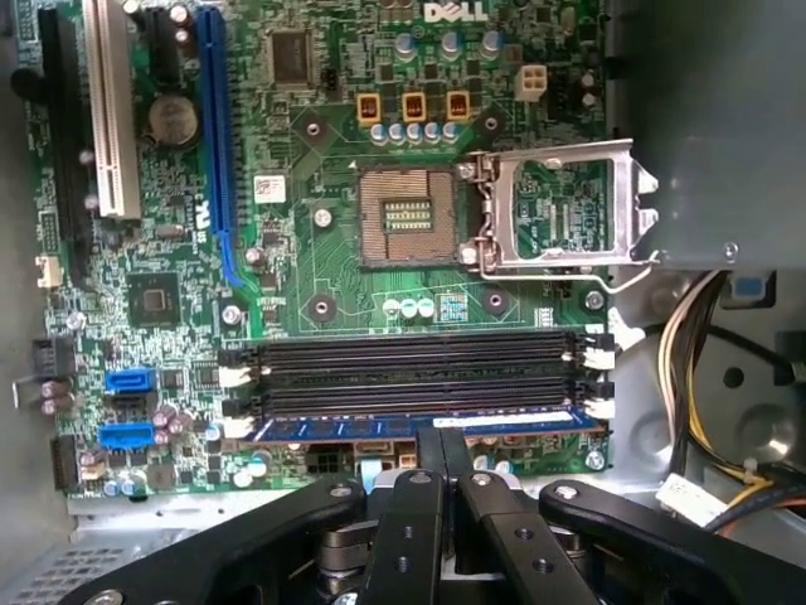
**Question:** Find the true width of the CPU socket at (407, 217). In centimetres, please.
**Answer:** 3.9 centimetres or so.

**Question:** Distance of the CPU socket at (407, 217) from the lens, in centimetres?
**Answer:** Approximately 21.2 centimetres.

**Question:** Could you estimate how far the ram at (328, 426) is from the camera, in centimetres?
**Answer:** 20.1 centimetres.

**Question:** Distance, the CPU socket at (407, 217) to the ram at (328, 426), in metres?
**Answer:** Roughly 0.093 metres in a straight line.

